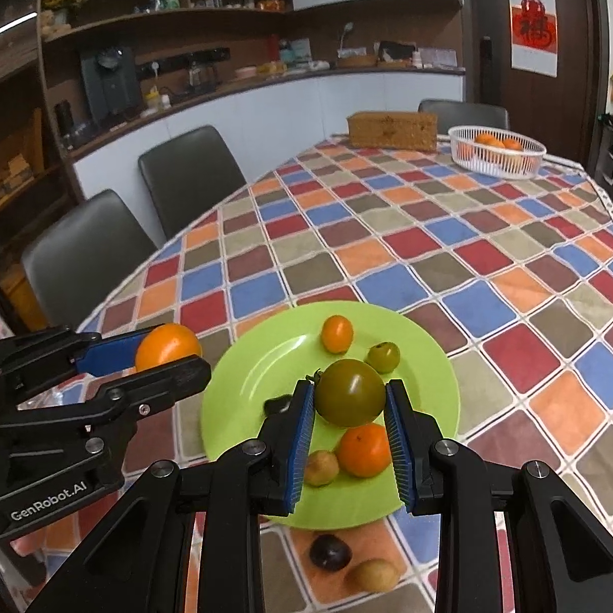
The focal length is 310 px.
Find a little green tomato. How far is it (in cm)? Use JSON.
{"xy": [384, 357], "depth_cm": 26.3}
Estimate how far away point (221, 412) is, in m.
0.244
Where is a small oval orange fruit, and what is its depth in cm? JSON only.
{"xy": [337, 333], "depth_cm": 28.3}
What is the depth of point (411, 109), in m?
1.565
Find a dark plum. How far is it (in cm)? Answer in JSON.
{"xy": [329, 553], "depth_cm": 15.4}
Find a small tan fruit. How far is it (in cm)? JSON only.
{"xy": [322, 468], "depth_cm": 19.4}
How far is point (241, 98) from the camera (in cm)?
111.7
